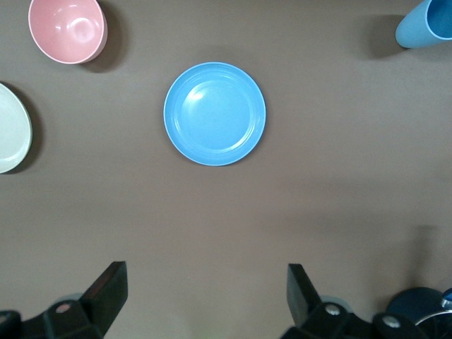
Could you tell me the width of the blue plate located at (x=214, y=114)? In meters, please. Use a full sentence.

Edge to edge, the blue plate located at (x=214, y=114) spans 0.201 m.

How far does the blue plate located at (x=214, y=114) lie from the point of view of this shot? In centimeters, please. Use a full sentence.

The camera is separated from the blue plate located at (x=214, y=114) by 54.8 cm.

